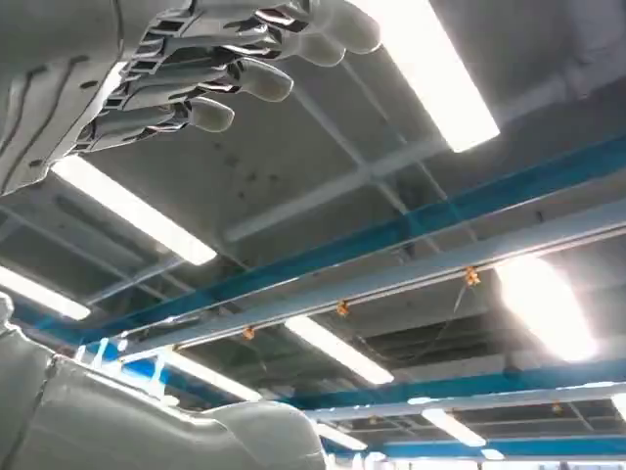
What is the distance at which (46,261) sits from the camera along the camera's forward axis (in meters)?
3.238

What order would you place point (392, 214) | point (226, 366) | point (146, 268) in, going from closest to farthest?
point (392, 214), point (146, 268), point (226, 366)

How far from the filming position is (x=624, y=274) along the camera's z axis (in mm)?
2459

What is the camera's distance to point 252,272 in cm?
293.3

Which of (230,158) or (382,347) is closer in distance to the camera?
(230,158)

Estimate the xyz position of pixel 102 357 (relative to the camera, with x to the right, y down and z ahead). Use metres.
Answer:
(-1.996, 1.162, 3.850)

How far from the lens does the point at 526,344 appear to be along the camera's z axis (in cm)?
275.9

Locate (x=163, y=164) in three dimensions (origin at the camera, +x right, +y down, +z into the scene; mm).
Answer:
(-839, -392, 2327)

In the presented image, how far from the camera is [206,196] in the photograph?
8.124 feet

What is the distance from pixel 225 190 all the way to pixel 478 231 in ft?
4.748

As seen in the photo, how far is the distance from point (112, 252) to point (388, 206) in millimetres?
2030

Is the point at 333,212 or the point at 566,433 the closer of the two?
the point at 333,212

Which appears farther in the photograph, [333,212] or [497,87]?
[333,212]

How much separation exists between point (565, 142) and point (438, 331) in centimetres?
157.4

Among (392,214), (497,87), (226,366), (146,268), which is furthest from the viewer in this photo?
(226,366)

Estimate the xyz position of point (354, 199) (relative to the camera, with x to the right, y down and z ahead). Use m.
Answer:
(0.227, -0.198, 2.367)

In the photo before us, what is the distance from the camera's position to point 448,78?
1523 mm

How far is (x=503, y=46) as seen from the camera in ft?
5.576

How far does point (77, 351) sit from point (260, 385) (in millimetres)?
1844

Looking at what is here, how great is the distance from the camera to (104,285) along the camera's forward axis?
3.403 metres

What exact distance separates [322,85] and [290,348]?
2.357m

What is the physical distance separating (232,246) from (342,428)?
2.455 m

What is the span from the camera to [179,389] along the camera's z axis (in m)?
4.035
